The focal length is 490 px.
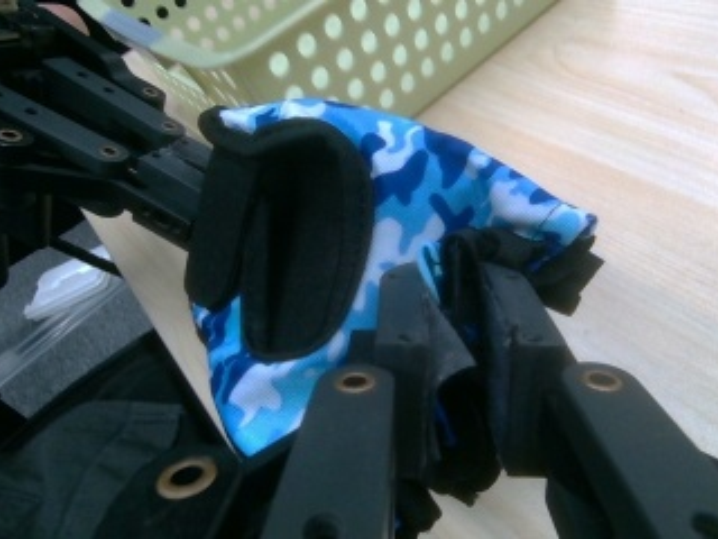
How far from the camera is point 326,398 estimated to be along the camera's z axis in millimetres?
64

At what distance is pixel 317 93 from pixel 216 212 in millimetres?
108

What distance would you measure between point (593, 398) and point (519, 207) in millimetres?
37

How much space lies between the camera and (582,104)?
0.230 m

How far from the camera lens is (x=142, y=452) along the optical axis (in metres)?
0.317

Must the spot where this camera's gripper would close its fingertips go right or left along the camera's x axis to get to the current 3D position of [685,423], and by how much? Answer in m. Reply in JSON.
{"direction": "right", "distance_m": 0.077}

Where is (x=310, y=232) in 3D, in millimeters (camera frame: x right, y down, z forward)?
(-12, -10, 132)

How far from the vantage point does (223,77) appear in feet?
0.669

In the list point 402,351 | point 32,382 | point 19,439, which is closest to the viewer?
point 402,351

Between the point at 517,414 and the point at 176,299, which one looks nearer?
the point at 517,414

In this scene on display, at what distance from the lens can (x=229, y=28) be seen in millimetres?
371

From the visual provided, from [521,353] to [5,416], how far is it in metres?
0.561

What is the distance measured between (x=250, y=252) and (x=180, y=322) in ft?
0.377

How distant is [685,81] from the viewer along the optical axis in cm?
21.6

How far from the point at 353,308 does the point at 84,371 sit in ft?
3.877

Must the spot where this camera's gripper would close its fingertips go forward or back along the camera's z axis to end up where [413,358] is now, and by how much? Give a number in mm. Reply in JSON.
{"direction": "back", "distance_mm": 43}

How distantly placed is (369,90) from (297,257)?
0.136 metres

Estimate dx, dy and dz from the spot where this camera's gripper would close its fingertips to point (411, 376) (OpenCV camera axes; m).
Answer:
(-0.012, 0.009, -0.043)

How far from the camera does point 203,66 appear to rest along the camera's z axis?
7.63 inches

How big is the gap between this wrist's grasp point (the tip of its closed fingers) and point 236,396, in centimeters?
6.0

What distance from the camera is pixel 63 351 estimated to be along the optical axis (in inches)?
46.28

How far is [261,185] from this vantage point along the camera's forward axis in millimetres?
131

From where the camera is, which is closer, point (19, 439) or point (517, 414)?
point (517, 414)

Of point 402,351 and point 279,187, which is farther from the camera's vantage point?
point 279,187

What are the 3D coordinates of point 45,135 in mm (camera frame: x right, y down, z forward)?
(-85, -36, 141)

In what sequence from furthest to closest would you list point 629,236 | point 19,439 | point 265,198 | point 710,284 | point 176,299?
point 19,439, point 176,299, point 629,236, point 710,284, point 265,198

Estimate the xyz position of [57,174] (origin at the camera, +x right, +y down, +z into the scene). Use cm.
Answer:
(-8.0, -2.5, 13.7)
